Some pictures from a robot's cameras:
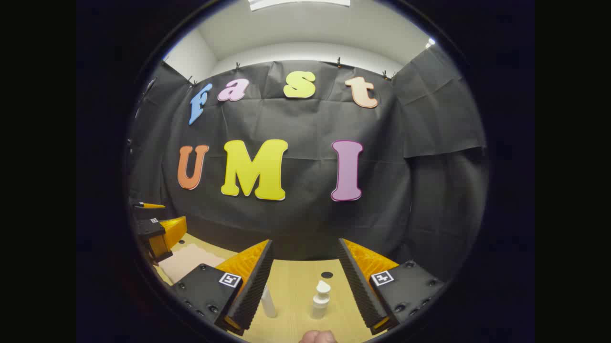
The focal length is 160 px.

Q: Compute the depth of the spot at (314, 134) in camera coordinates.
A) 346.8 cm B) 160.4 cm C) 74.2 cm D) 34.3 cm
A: C)
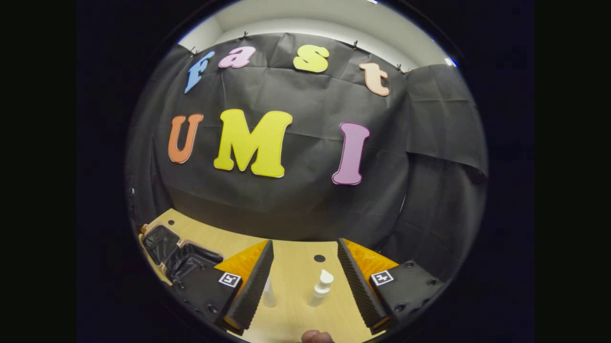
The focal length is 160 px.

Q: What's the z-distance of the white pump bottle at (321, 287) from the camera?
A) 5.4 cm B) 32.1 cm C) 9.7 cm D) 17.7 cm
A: B)
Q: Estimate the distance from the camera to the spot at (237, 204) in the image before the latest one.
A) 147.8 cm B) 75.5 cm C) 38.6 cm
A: B)
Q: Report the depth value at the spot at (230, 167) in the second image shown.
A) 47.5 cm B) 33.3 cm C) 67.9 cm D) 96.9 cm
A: C)
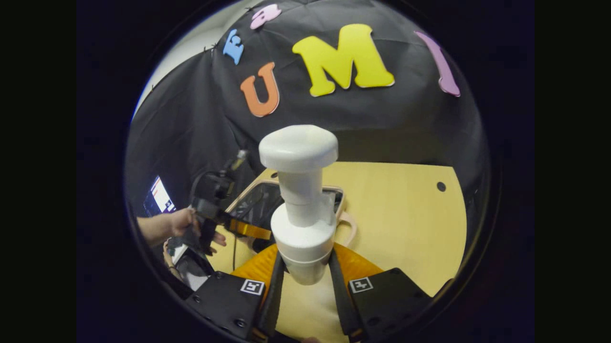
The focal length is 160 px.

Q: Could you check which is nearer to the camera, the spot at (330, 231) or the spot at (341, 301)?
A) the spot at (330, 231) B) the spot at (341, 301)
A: B)
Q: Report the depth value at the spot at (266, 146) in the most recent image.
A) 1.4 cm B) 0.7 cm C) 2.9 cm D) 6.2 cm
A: D)
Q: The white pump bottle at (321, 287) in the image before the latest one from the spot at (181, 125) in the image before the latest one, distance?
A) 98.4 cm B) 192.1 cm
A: A)
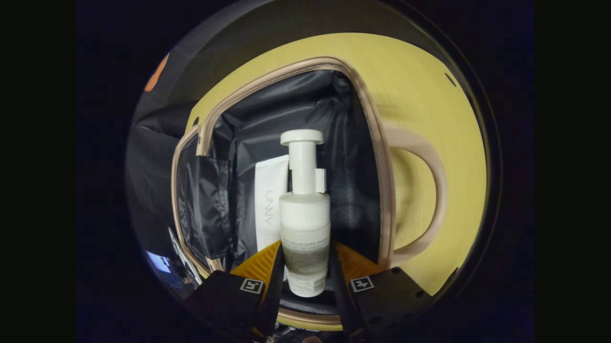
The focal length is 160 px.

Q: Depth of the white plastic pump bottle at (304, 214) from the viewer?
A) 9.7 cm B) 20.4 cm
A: A)
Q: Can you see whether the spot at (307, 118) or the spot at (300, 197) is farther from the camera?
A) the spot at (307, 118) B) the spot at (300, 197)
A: A)
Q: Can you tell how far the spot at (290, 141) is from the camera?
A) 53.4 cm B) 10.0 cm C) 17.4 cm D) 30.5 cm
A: B)
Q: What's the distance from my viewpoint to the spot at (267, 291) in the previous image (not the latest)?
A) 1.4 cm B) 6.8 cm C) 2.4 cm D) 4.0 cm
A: B)
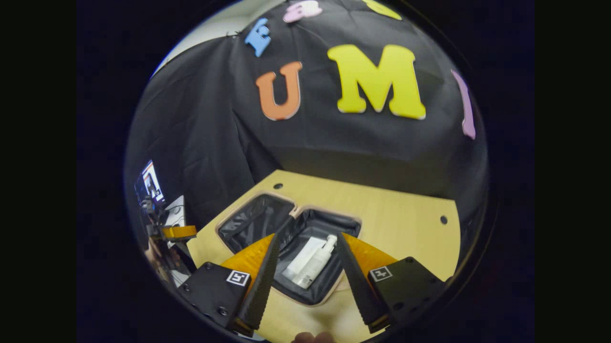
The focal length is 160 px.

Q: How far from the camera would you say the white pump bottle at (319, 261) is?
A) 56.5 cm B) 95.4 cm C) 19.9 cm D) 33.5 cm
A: D)
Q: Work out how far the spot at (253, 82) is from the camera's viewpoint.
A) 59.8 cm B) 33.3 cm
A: A)
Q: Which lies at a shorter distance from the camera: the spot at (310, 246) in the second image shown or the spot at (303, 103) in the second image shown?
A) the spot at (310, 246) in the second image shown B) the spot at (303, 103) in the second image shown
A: B)
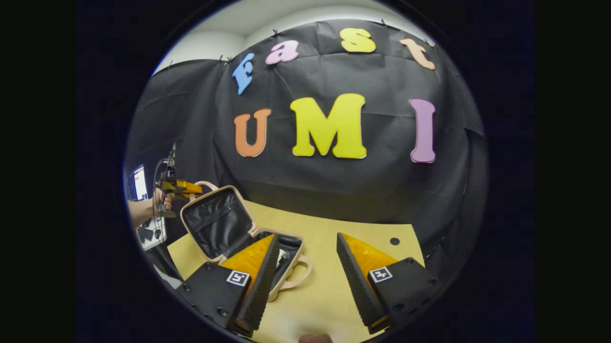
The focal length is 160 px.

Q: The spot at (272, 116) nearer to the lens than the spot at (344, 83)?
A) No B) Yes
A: A)
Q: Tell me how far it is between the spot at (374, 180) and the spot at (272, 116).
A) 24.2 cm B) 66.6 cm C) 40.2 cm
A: B)
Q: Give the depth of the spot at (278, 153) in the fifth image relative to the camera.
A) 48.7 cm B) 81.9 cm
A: B)
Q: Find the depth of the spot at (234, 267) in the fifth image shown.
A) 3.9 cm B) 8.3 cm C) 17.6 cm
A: B)
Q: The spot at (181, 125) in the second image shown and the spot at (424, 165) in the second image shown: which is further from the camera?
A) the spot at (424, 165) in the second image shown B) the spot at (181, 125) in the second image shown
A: A)
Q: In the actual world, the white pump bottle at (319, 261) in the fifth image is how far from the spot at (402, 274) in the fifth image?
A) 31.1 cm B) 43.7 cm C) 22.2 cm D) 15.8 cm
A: A)
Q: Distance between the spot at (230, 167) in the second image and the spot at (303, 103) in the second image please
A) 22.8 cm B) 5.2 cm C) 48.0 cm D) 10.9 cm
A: C)
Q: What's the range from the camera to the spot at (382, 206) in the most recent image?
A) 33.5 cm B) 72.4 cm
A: B)
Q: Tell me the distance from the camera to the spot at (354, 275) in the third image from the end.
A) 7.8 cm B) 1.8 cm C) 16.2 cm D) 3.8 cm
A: A)
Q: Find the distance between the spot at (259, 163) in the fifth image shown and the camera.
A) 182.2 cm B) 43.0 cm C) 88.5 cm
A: C)
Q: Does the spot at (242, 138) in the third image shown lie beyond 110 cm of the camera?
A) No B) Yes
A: A)
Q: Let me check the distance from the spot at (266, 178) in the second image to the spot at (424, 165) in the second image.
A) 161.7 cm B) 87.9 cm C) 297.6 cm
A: B)
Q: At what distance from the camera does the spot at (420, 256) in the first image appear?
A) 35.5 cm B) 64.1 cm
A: B)
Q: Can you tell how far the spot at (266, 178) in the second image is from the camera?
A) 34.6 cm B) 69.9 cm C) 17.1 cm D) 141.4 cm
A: B)
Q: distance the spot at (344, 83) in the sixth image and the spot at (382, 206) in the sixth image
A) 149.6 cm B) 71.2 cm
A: B)
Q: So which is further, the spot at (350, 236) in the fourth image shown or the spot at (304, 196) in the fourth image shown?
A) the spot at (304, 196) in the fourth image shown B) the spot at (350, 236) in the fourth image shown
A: B)
